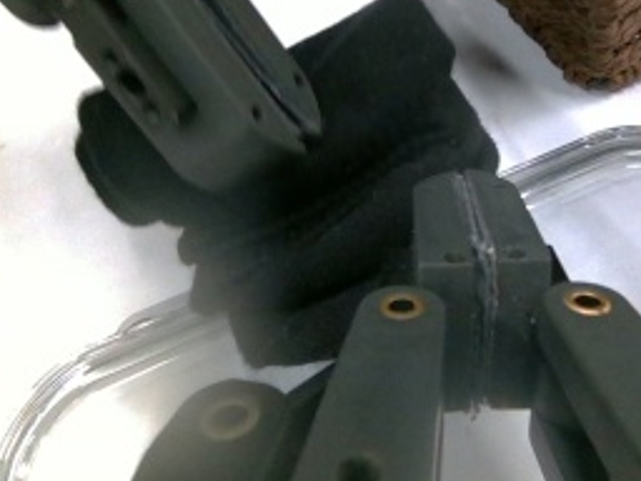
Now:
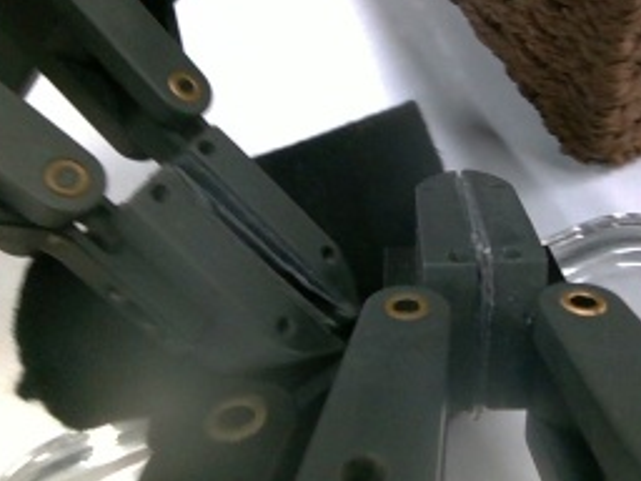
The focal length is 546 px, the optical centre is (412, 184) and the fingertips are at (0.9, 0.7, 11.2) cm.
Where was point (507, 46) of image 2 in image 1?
out of view
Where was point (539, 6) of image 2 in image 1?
out of view
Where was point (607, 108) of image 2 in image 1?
[607, 20]
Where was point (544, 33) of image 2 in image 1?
out of view
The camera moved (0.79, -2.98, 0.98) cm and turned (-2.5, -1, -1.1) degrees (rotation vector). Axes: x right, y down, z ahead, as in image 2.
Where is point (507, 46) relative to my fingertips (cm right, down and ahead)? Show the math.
Same point in image 1: out of view, so can't triangulate
Depth by eye ~ 16.2 cm
Right of the camera = (x - centre x) * depth / focal length = (507 - 412) * 16.2 / 546 = 2.8 cm
Down from the camera = (y - centre y) * depth / focal length = (46 - 184) * 16.2 / 546 = -4.1 cm
From the fingertips = (right, down, depth) - fingertips = (2.8, -4.1, 16.2) - (0.9, 0.7, 11.2) = (1.9, -4.8, 5.0) cm
Between the fingers? no
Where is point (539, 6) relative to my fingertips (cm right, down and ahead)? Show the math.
Same point in image 1: out of view, so can't triangulate
Depth by eye ~ 13.6 cm
Right of the camera = (x - centre x) * depth / focal length = (539 - 412) * 13.6 / 546 = 3.2 cm
Down from the camera = (y - centre y) * depth / focal length = (6 - 184) * 13.6 / 546 = -4.4 cm
From the fingertips = (right, down, depth) - fingertips = (3.2, -4.4, 13.6) - (0.9, 0.7, 11.2) = (2.3, -5.1, 2.4) cm
Between the fingers? no
